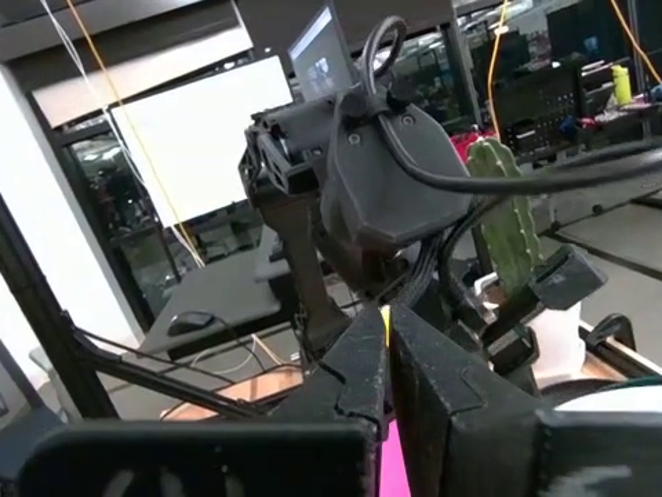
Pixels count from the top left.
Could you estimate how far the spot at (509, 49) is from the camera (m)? 2.77
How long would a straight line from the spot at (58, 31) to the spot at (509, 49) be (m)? 3.17
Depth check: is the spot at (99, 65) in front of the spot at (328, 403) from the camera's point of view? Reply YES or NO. NO
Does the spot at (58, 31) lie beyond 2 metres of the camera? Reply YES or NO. YES
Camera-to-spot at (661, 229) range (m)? 2.92
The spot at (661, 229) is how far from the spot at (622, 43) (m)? 1.39
